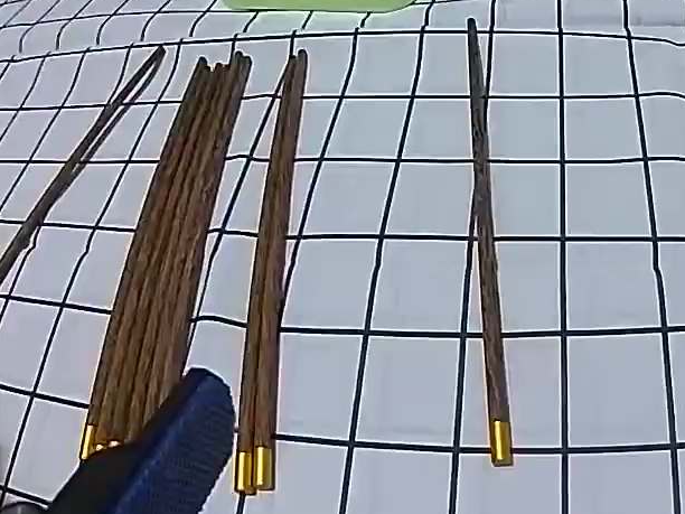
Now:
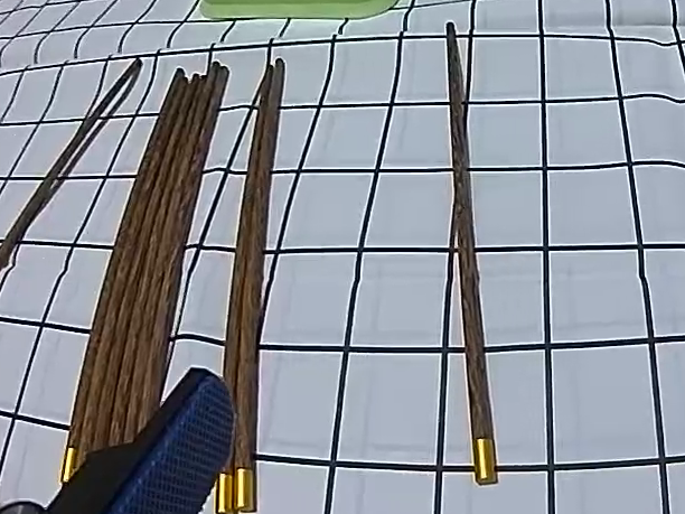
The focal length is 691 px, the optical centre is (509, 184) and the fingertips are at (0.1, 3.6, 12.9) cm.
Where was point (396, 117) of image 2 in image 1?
[417, 108]
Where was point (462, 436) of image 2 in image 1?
[478, 419]
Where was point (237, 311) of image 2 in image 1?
[259, 295]
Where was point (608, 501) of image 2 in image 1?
[619, 484]
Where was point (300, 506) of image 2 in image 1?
[318, 485]
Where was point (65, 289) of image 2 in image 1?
[86, 270]
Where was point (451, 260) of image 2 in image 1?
[470, 248]
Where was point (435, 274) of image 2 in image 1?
[454, 262]
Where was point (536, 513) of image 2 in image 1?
[549, 496]
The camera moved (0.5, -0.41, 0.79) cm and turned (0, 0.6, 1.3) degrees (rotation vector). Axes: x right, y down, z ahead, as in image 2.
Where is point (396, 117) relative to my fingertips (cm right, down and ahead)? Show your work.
In image 1: (417, 108)
Lens distortion: small
Without the rotation = (417, 108) rotated by (0, -0.6, -1.3) degrees = (408, 110)
Parallax in x = 408 - 396 = 12 px
Pixels from centre = 408 - 509 = -101 px
Depth = (focal length * move right - pixels from centre * move ahead) / parallax = (691 * 0.5 - (-101) * 0.79) / 12 = (345.5 - (-79.79)) / 12 = 425.29 / 12 = 35.4 cm
Right of the camera = (x - centre x) * depth / focal length = (396 - 509) * 35.4 / 691 = -5.8 cm
Down from the camera = (y - centre y) * depth / focal length = (117 - 184) * 35.4 / 691 = -3.4 cm
Offset = (right, down, depth) - fingertips = (-5.8, -3.4, 35.4) - (0.1, 3.6, 12.9) = (-5.9, -7.0, 22.5) cm
If I closed now, would that point be between the fingertips? no
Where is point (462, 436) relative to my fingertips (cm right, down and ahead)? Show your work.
In image 1: (478, 419)
Lens distortion: too large to triangulate
Depth: about 24.0 cm
Right of the camera: about -1.7 cm
Down from the camera: about 9.2 cm
Offset = (right, down, depth) - fingertips = (-1.7, 9.2, 24.0) - (0.1, 3.6, 12.9) = (-1.8, 5.6, 11.1) cm
If I closed now, would that point be between the fingertips? no
